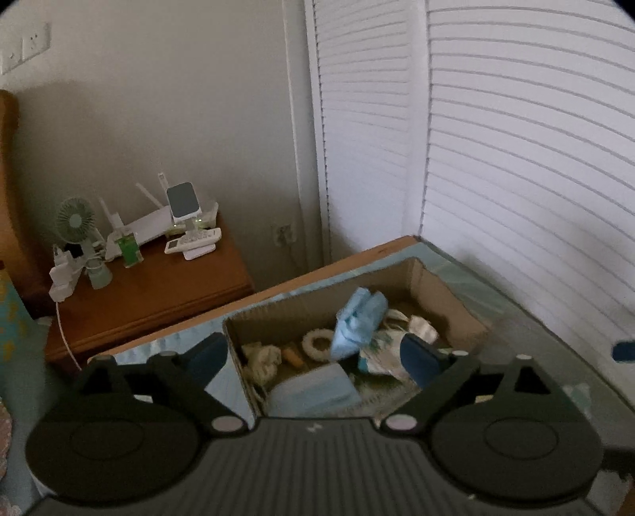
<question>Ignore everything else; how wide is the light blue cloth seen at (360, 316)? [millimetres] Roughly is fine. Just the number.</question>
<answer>38</answer>
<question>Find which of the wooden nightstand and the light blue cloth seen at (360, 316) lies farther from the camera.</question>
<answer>wooden nightstand</answer>
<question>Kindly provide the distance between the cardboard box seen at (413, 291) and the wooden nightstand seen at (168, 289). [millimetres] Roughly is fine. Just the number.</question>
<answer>442</answer>
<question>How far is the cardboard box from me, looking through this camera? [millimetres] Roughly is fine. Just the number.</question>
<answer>347</answer>
